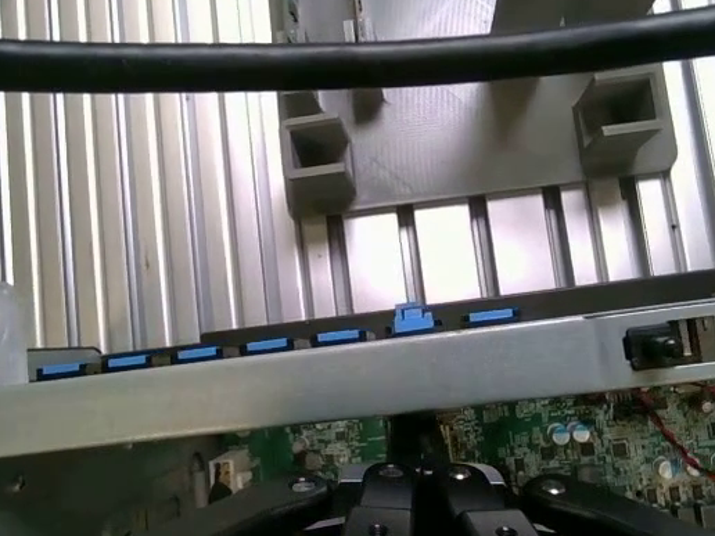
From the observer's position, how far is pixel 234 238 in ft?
1.028

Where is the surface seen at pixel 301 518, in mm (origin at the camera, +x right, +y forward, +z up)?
(-11, 101, -48)

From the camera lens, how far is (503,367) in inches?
4.64

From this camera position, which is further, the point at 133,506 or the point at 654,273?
the point at 654,273

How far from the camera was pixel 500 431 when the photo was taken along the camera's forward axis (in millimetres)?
259

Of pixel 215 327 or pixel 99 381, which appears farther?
pixel 215 327

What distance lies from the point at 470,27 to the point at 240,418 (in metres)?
0.260

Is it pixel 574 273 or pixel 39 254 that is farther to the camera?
pixel 39 254

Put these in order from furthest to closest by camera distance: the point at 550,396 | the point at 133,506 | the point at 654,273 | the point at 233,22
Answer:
the point at 233,22 → the point at 654,273 → the point at 133,506 → the point at 550,396

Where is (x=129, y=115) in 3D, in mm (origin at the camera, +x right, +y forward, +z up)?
(-136, 333, 91)

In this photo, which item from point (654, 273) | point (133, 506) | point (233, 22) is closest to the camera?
point (133, 506)

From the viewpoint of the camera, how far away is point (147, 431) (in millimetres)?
126

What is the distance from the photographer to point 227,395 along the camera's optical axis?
0.410 feet

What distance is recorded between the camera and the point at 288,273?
12.05 inches

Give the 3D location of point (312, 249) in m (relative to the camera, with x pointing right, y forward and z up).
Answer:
(-0.025, 0.306, 0.010)

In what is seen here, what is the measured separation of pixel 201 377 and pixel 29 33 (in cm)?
32.6

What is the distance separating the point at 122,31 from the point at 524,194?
0.852 ft

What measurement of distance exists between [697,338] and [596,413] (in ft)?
0.508

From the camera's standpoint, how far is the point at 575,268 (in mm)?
285

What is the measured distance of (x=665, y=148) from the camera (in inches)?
11.10

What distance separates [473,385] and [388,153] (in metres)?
0.203

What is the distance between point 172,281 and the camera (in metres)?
0.315

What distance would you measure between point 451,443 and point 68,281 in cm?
23.9
